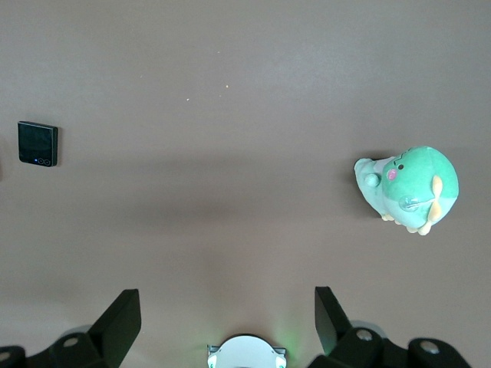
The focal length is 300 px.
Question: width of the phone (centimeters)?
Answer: Something like 8.1 centimeters.

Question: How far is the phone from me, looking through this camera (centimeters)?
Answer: Somewhere near 59.9 centimeters.

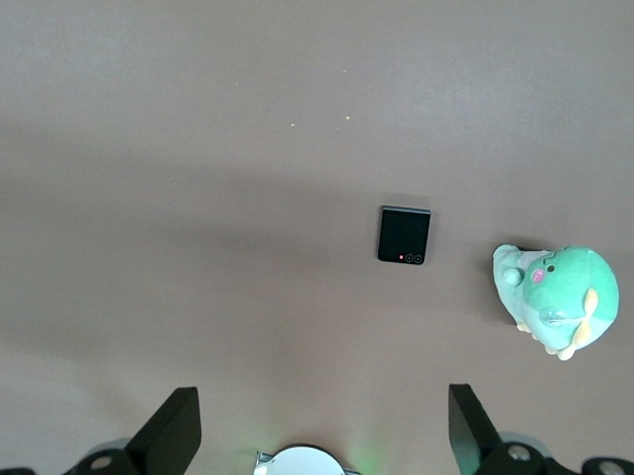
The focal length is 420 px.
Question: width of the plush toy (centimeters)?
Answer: Something like 15.2 centimeters.

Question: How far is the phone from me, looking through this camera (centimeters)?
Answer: Somewhere near 63.5 centimeters.

